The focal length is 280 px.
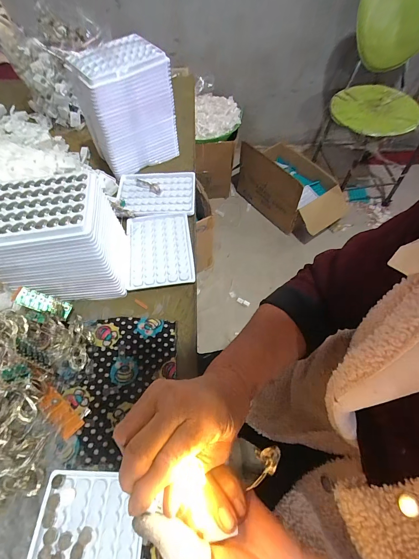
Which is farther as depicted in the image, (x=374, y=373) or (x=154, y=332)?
(x=154, y=332)

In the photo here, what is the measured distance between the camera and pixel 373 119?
1.035m

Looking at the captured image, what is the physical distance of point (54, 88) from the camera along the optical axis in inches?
20.55

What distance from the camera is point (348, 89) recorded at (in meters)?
1.164

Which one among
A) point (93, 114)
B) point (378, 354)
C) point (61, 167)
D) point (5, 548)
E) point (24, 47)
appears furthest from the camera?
point (24, 47)

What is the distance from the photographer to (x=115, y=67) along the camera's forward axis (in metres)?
0.387

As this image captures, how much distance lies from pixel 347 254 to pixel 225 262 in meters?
0.915

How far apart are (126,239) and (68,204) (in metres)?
0.117

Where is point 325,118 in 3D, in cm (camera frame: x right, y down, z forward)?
(51.1, -70.6, 121.8)

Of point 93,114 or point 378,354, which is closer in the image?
point 378,354

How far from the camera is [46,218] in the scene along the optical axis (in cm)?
28.2

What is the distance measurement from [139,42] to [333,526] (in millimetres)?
689

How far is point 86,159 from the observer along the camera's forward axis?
524 mm

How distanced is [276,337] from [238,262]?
3.103ft

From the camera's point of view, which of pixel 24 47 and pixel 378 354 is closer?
pixel 378 354

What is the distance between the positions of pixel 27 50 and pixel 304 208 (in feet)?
3.424

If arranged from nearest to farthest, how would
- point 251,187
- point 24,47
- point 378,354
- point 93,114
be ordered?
point 378,354 < point 93,114 < point 24,47 < point 251,187

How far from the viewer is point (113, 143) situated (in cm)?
44.9

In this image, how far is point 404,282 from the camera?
22.3 cm

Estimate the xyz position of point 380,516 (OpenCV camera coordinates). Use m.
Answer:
(0.133, 0.184, 0.216)

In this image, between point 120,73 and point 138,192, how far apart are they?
16.2cm

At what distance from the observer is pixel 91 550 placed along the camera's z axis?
0.239 m

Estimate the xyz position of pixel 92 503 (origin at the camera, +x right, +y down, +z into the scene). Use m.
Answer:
(-0.108, 0.207, 0.256)
